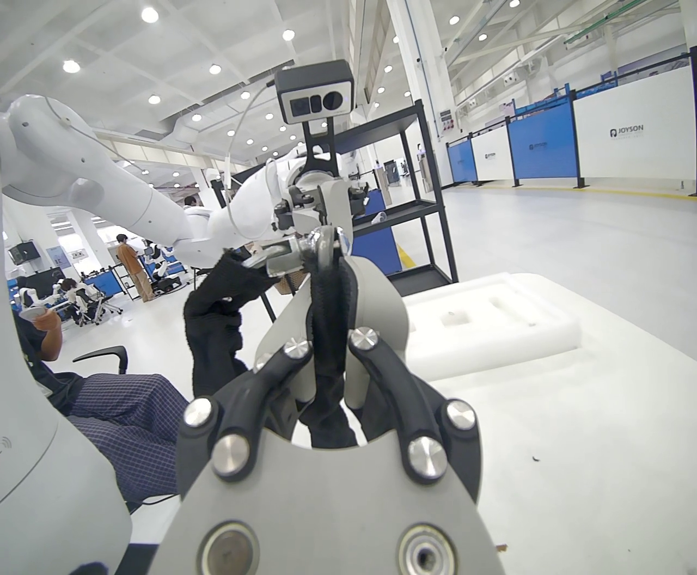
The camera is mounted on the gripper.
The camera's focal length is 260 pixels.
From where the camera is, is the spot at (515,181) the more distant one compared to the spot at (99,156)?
yes
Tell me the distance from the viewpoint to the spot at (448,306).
50 centimetres
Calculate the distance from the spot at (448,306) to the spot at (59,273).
760 centimetres
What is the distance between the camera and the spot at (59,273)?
522 centimetres
